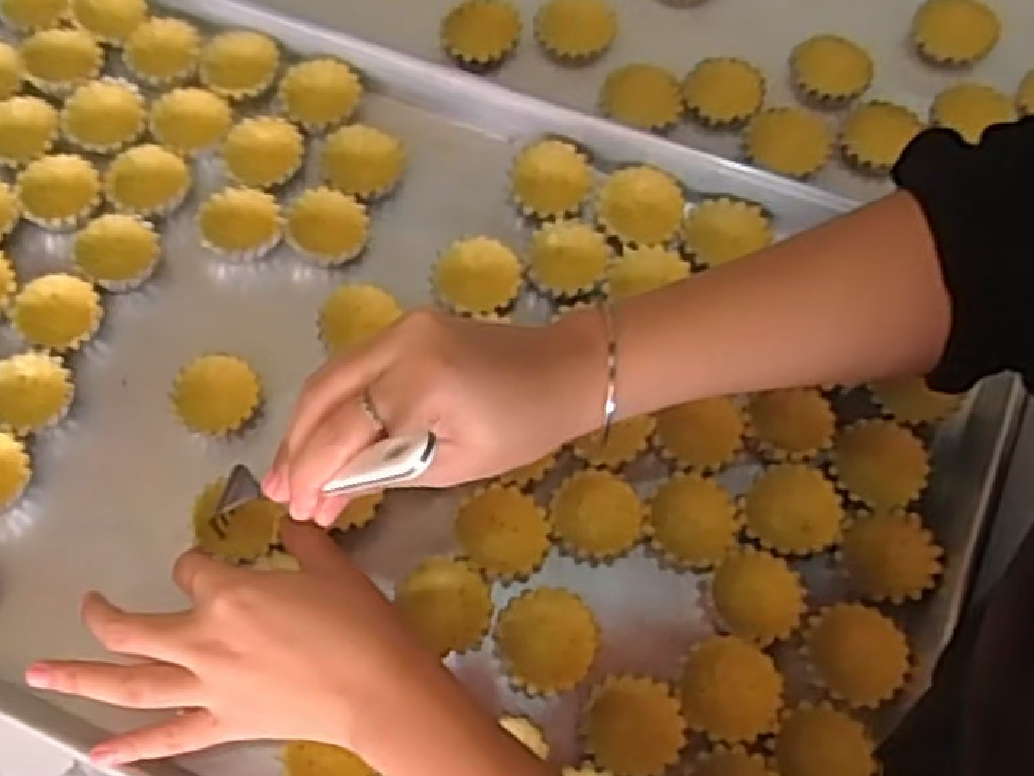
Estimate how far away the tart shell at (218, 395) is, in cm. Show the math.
Opposite edges: (171, 395), (263, 395)
Real size ≈ 4.6 cm
Apparent size = 263 - 171 = 92 px
Focal length ≈ 990 px
Distance = focal length * real size / apparent size = 990 * 4.6 / 92 = 49.5 cm
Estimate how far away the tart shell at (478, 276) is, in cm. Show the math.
Opposite edges: (431, 276), (524, 276)
Real size ≈ 4.9 cm
Apparent size = 524 - 431 = 93 px
Distance = focal length * real size / apparent size = 990 * 4.9 / 93 = 52.2 cm
